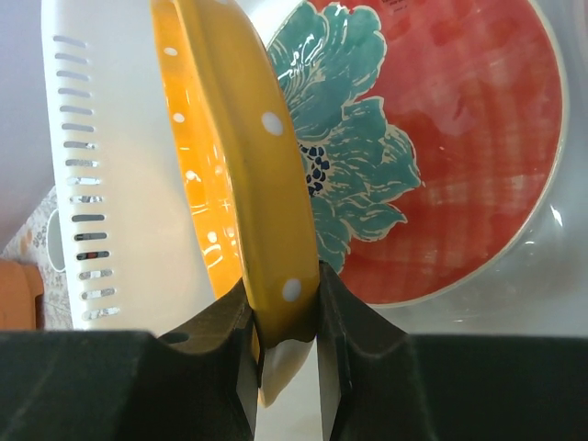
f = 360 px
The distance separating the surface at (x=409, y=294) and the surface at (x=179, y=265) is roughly 0.15 metres.
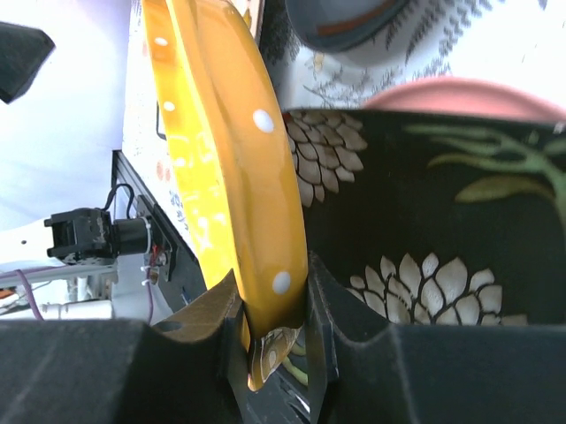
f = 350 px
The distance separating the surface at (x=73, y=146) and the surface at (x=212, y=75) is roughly 0.79 metres.
